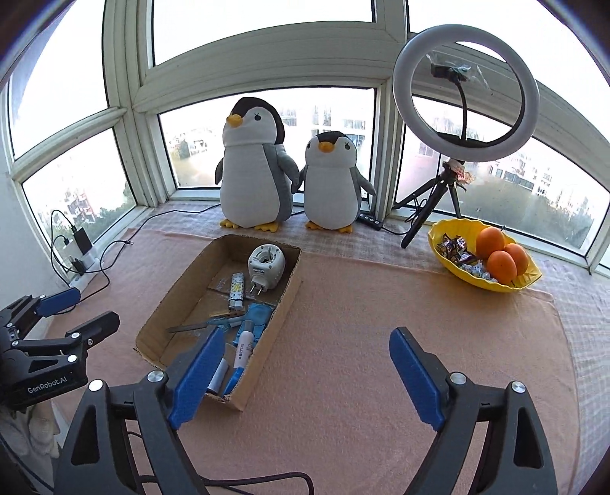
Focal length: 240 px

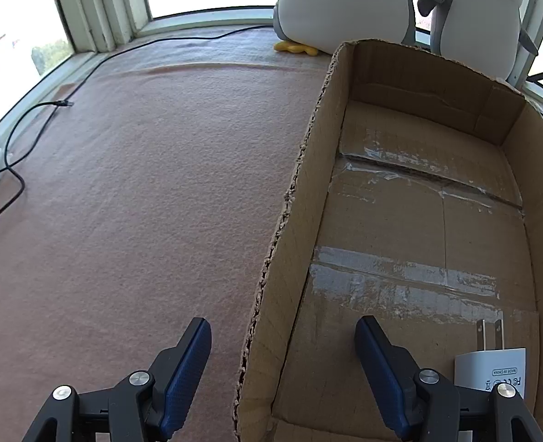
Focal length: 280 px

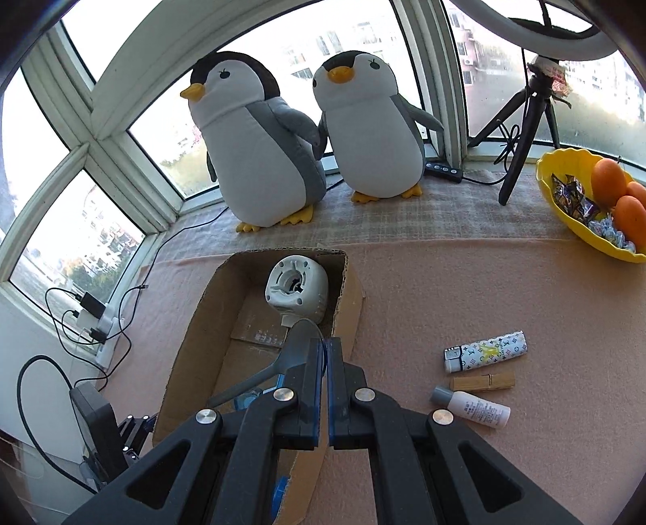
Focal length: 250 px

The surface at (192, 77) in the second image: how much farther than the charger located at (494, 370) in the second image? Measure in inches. 7.7 inches.
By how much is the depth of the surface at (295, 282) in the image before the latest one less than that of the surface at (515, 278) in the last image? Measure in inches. 3.6 inches.
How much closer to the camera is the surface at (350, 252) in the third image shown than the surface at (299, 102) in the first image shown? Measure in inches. 5.4 inches.
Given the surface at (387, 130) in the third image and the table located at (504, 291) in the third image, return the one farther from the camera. The surface at (387, 130) in the third image.
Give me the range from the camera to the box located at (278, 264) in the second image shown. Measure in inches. 3.3 inches.
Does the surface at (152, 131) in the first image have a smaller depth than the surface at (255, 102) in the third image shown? No.
